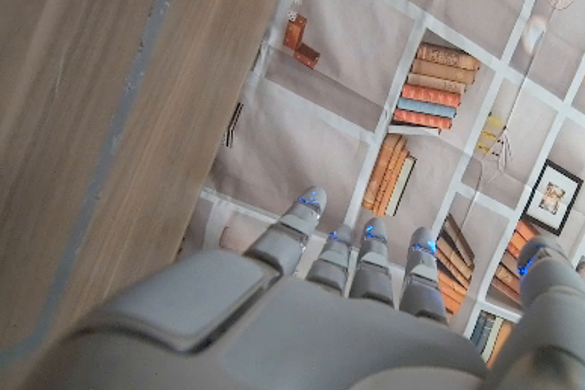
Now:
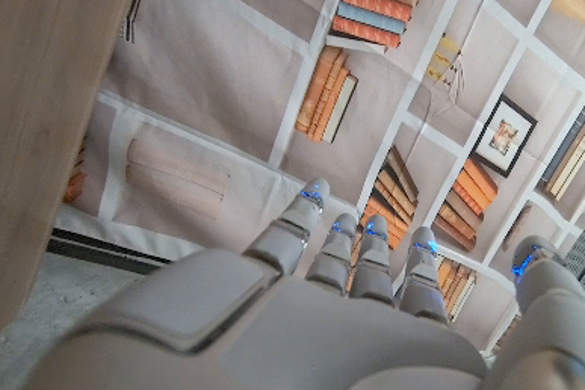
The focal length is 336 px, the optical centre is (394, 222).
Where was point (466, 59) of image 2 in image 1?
[511, 133]
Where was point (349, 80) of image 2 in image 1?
[408, 160]
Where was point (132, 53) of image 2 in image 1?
[229, 156]
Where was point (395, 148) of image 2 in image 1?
[451, 217]
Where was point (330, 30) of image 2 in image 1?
[391, 121]
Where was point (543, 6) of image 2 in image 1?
[577, 81]
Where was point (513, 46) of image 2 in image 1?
[553, 117]
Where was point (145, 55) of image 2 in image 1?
[240, 156]
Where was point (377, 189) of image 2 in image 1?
[436, 256]
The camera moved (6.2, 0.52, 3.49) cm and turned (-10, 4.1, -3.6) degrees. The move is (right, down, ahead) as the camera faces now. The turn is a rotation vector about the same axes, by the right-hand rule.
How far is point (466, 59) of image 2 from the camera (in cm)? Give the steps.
In image 1: (511, 133)
Lens distortion: small, but non-square pixels can throw off triangulation
Depth by eye ~ 54.7 cm
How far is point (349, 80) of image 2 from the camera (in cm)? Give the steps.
In image 1: (408, 160)
Lens distortion: small, but non-square pixels can throw off triangulation
Depth by eye ~ 51.7 cm
